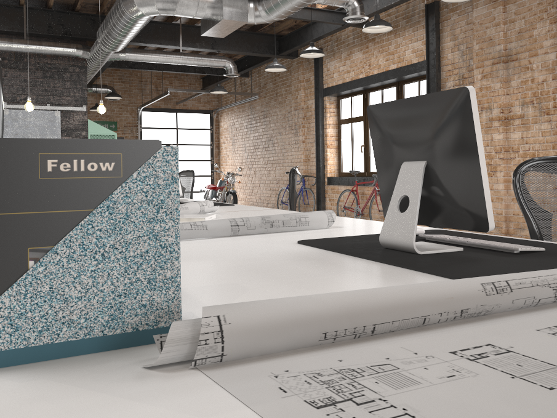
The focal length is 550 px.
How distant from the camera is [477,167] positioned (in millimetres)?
1511

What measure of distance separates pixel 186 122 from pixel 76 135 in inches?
248

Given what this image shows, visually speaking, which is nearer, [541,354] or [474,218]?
[541,354]

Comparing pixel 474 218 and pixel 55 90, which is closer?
pixel 474 218

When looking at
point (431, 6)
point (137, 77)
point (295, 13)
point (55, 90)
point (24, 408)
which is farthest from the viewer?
point (137, 77)

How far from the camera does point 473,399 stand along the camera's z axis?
0.62 metres

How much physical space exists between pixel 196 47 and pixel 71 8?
244 cm

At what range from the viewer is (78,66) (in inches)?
401

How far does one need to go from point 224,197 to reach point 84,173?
41.6ft

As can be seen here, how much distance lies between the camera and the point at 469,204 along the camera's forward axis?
156 cm

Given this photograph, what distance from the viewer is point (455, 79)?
776 cm

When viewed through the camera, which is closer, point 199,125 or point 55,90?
point 55,90

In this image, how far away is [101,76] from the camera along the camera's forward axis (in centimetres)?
1515

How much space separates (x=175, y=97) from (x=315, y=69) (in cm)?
627

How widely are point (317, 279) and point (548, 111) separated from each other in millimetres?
6172

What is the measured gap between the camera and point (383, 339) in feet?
2.75

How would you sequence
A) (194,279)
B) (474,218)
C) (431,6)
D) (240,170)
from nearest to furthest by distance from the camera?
(194,279), (474,218), (431,6), (240,170)

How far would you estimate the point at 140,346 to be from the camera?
2.73ft

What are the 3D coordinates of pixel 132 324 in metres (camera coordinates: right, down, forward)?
(-0.22, 0.17, 0.83)

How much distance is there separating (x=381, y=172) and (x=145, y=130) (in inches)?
578

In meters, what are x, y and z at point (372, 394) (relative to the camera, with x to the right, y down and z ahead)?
(0.11, 0.21, 0.64)

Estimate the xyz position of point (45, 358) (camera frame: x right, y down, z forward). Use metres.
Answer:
(-0.32, 0.21, 0.78)

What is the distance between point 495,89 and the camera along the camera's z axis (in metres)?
7.07
